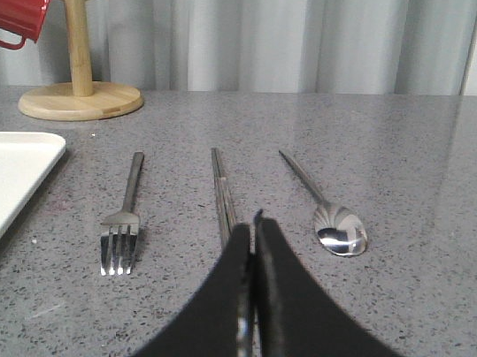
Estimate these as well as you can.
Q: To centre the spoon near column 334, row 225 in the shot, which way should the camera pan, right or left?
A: Right.
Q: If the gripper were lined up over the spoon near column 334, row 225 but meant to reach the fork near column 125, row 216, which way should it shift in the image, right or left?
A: Left.
